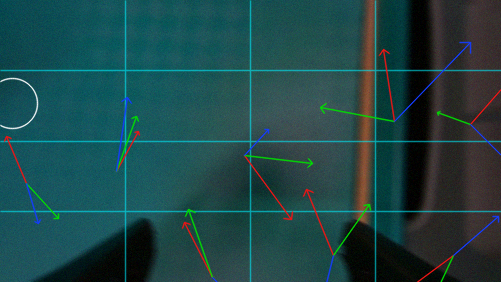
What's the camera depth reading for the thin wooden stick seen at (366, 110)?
15.6 cm
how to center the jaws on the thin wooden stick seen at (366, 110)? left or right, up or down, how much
7.2 cm right, 2.3 cm up
